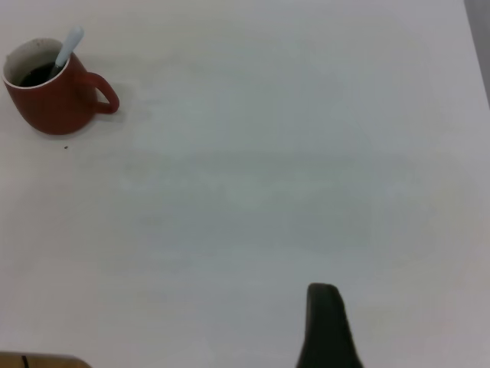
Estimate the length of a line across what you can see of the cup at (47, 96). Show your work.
Actual span ≈ 9.4 cm
Edges: (25, 119), (81, 63)
Apparent span = √((81 - 25)² + (119 - 63)²) = 79 px
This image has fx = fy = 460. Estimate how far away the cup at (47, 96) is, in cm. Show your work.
Distance from the camera = focal length · actual span / apparent span = 460 · 9.4 / 79 = 54.7 cm
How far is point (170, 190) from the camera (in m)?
0.53
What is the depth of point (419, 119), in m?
0.57
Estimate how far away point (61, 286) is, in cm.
48.3
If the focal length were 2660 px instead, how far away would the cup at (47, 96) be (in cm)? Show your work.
Distance from the camera = focal length · actual span / apparent span = 2660 · 9.4 / 79 = 316.5 cm
